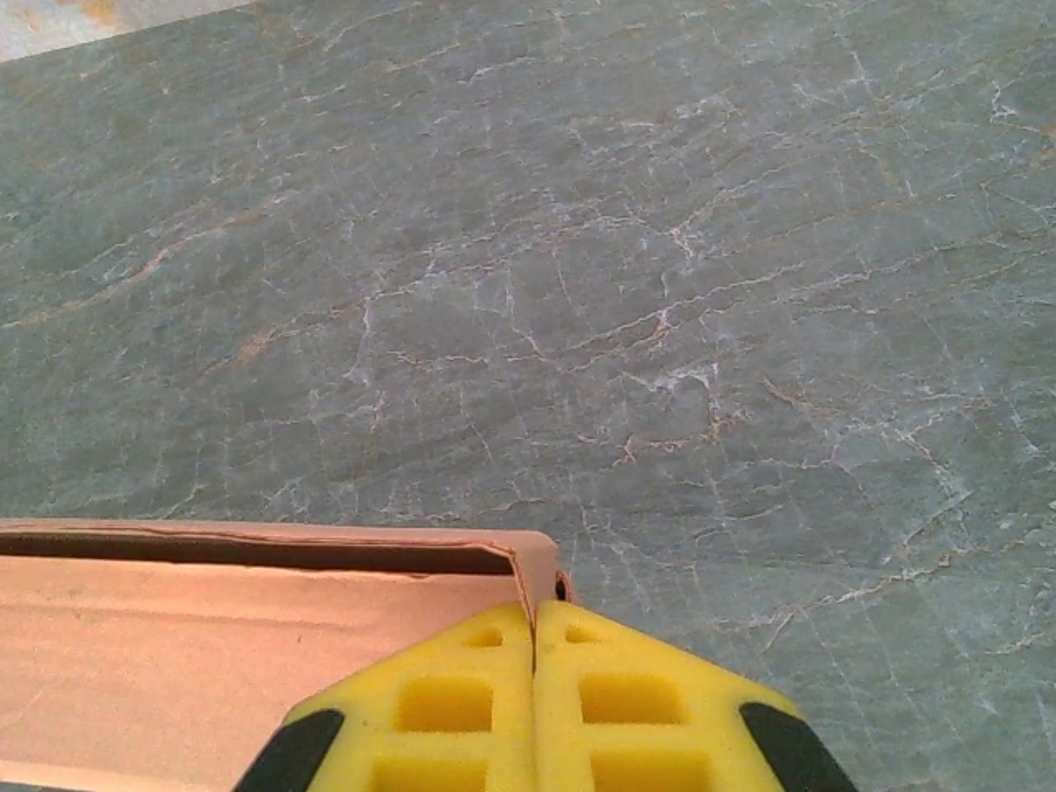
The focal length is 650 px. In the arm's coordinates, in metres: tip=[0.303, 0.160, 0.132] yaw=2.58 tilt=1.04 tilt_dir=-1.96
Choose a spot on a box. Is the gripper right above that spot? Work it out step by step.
Box: pixel (162, 644)
Spot straight below the gripper: (646, 716)
Error right in the picture ≈ -0.075 m
Error up in the picture ≈ 0.003 m
Picture right, in the arm's axes = (cos(yaw), sin(yaw)) = (cos(2.58), sin(2.58)) = (-0.846, 0.533)
Picture up, in the arm's axes = (-sin(yaw), cos(yaw)) = (-0.533, -0.846)
Move = error right × picture right + error up × picture up = -0.075 × (-0.846, 0.533) + 0.003 × (-0.533, -0.846) = (0.062, -0.043) m
New position = tip + move = (0.303, 0.160) + (0.062, -0.043) = (0.365, 0.117) m
Distance to move = √(0.062² + (-0.043)²) = 0.075 m
Lined up (within 0.02 m)? 0.075 ≥ 0.02, so no
